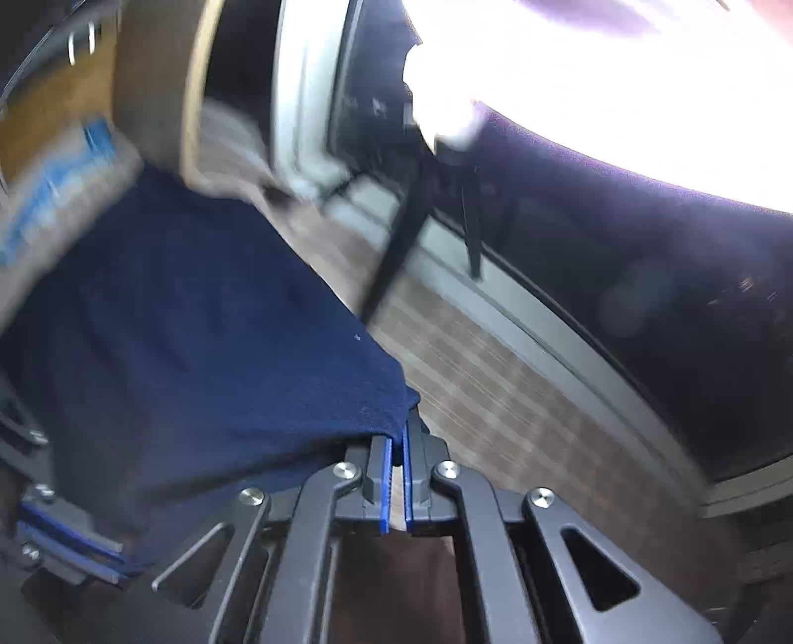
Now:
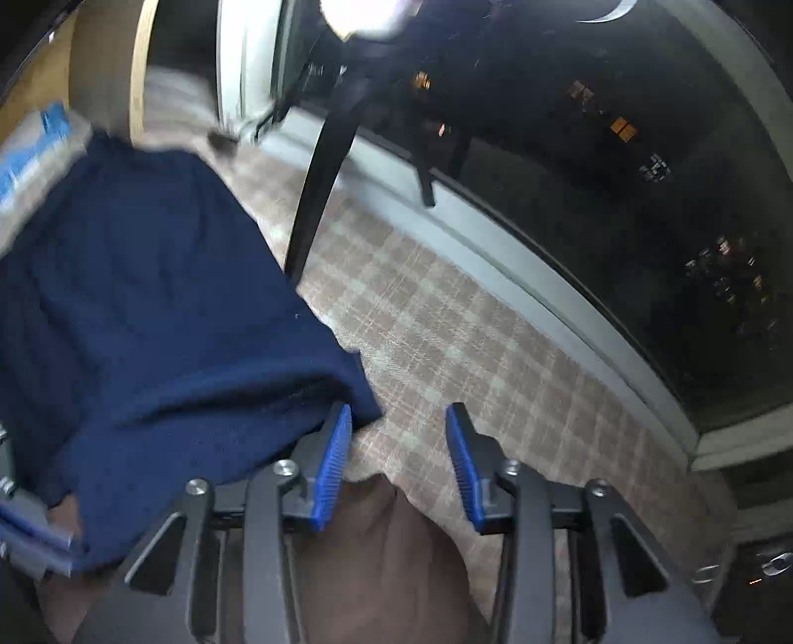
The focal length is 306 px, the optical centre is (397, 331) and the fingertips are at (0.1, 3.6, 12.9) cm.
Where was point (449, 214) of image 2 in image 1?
[493, 287]
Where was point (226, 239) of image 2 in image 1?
[281, 283]
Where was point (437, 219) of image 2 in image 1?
[483, 291]
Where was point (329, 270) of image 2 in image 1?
[386, 341]
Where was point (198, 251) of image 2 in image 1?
[251, 291]
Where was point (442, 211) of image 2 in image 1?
[488, 284]
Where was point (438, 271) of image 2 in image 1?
[481, 342]
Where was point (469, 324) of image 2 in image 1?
[507, 393]
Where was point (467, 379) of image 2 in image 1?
[502, 443]
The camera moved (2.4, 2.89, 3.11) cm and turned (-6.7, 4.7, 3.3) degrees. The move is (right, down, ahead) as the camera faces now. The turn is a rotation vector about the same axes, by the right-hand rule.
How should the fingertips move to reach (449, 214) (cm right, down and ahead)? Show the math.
Same point in image 1: (493, 287)
Lens distortion: too large to triangulate
Depth ≈ 29.7 cm
Right of the camera ≈ 5.4 cm
Down from the camera ≈ -12.1 cm
Offset = (right, down, depth) - fingertips = (5.4, -12.1, 29.7) - (0.1, 3.6, 12.9) = (5.3, -15.7, 16.8) cm
If I closed now, would that point be between the fingertips? no
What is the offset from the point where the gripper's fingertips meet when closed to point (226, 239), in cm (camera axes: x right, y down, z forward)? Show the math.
Same point in image 1: (281, 283)
Lens distortion: too large to triangulate
Depth ≈ 23.6 cm
Right of the camera ≈ -15.4 cm
Down from the camera ≈ -8.3 cm
Offset = (right, down, depth) - fingertips = (-15.4, -8.3, 23.6) - (0.1, 3.6, 12.9) = (-15.5, -11.9, 10.7) cm
If I closed now, would that point be between the fingertips? no
